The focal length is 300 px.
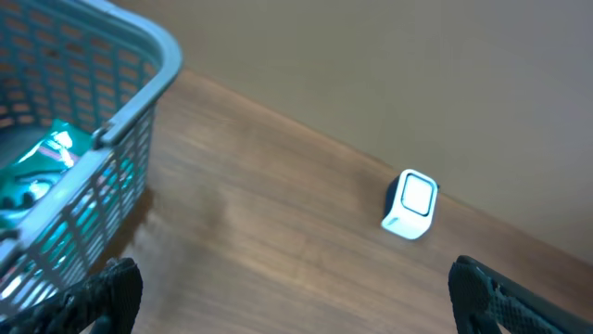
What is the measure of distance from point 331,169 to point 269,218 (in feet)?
0.670

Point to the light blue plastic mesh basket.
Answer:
(147,46)

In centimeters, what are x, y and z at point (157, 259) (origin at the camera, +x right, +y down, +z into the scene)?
(-21.8, 14.3, 46.6)

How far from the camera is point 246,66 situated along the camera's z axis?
0.670 metres

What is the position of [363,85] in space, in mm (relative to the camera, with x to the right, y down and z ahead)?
(137, -169, 621)

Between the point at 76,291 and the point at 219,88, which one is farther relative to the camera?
the point at 219,88

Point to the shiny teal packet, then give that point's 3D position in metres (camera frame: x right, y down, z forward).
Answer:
(44, 159), at (-0.352, -0.012, 0.415)

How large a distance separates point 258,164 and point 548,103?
557 millimetres

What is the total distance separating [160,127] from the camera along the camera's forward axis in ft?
2.009

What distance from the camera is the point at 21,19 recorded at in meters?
0.351

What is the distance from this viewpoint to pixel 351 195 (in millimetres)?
672

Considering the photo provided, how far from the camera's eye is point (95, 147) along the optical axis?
0.237 m

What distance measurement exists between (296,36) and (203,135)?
27.6 centimetres

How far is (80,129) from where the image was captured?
0.457 metres

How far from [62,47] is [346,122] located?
1.731ft

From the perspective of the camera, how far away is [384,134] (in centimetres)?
69.7

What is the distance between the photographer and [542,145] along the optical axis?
0.602 m

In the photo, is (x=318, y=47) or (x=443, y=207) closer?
(x=318, y=47)

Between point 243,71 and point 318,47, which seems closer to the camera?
point 318,47
